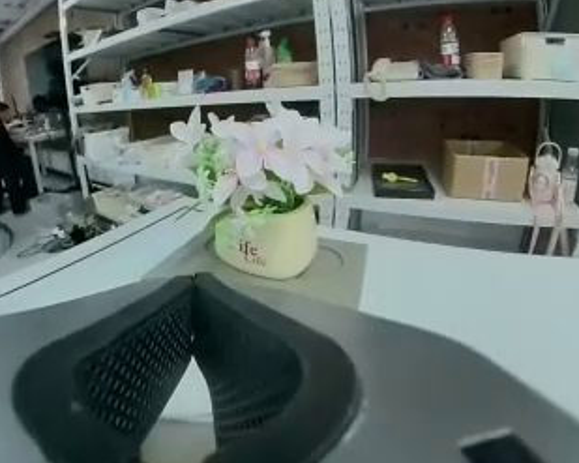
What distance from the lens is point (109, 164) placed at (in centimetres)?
161.6

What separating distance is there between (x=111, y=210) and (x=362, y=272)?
2.004 m

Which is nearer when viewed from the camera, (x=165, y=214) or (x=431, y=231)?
(x=165, y=214)

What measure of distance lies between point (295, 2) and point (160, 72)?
4.678ft

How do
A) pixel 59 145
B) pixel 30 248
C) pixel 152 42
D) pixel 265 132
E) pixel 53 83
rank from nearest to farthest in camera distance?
pixel 265 132 → pixel 152 42 → pixel 30 248 → pixel 53 83 → pixel 59 145

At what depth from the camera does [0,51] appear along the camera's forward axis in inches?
105.13

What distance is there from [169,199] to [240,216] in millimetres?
1330

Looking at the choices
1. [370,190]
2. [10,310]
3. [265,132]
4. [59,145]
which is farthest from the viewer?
[59,145]

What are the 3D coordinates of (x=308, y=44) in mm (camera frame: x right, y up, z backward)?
(172, 1063, -1460)

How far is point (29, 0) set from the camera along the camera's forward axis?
6.671 feet

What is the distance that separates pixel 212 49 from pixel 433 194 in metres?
1.626

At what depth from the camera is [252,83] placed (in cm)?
111.2

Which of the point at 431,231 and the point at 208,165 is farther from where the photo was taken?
the point at 431,231

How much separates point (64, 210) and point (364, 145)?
2.324 meters

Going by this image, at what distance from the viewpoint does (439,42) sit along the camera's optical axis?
1.285 metres

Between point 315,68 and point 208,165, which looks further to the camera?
point 315,68

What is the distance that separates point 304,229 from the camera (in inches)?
13.30

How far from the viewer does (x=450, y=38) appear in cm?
88.5

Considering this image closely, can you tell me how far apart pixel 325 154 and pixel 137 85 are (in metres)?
1.670

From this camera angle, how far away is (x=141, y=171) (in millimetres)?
1563

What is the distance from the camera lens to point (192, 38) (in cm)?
153.9

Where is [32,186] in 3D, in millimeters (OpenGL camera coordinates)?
(-2871, 320, -2368)

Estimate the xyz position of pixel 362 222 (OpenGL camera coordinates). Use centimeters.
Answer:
(42.1, 4.5, -173.6)
